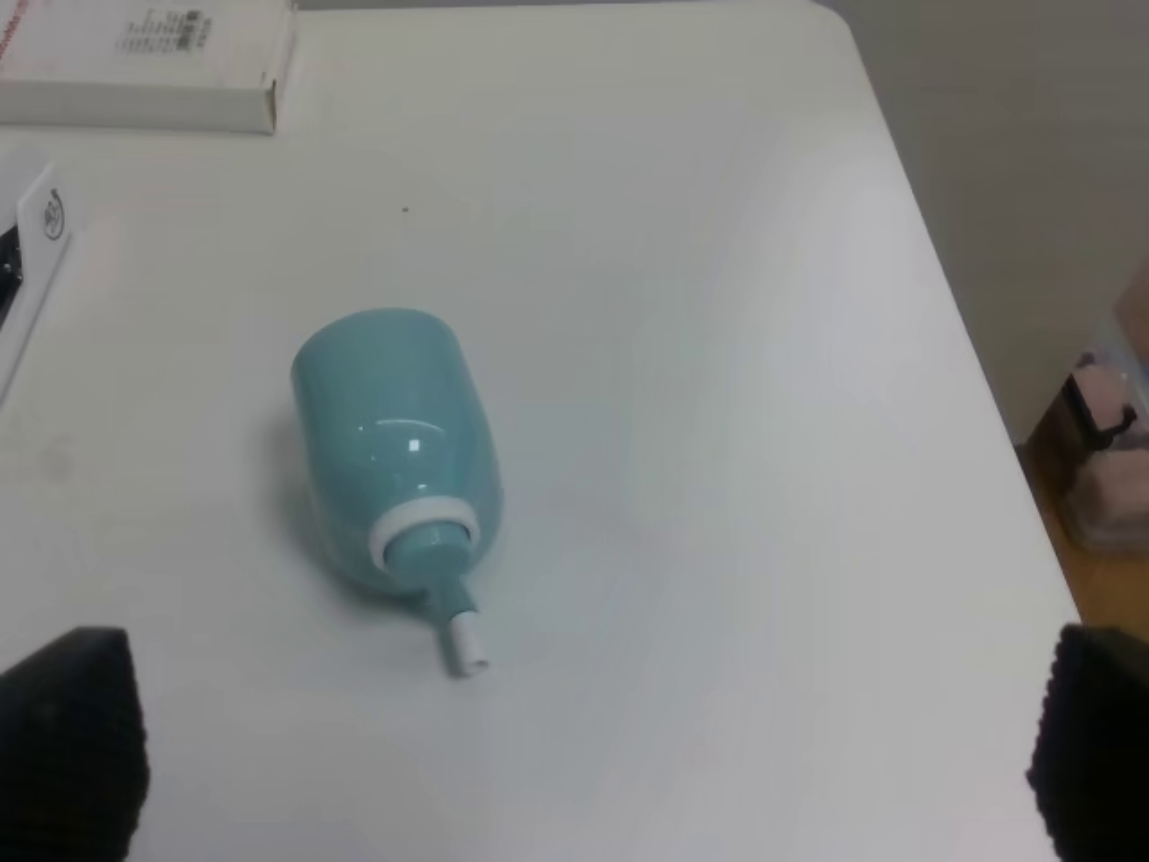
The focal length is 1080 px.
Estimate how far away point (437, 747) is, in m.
0.363
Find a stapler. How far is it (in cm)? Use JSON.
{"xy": [27, 270], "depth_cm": 46.8}
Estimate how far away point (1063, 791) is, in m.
0.118
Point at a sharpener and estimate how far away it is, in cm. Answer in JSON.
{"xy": [390, 460], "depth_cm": 34.2}
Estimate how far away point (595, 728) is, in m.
0.369
